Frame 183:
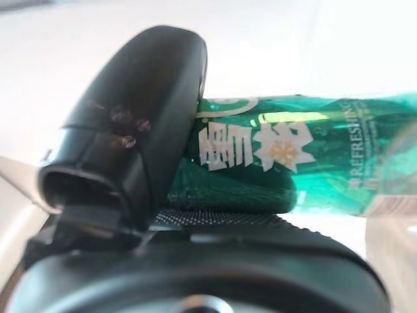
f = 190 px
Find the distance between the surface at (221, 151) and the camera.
~7.4 centimeters
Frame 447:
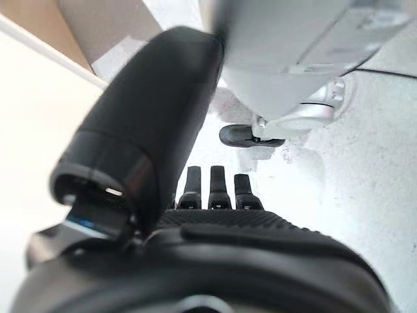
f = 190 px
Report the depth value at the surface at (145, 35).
~66.2 centimeters
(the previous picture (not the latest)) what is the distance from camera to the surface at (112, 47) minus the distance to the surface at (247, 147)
~21.8 centimeters
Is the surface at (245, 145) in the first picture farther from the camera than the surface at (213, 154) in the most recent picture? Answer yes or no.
no
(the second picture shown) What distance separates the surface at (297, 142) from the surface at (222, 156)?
~20.5 centimeters
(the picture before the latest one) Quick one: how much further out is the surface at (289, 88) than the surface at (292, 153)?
~21.3 centimeters
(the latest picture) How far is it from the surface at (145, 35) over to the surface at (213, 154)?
~46.7 centimeters
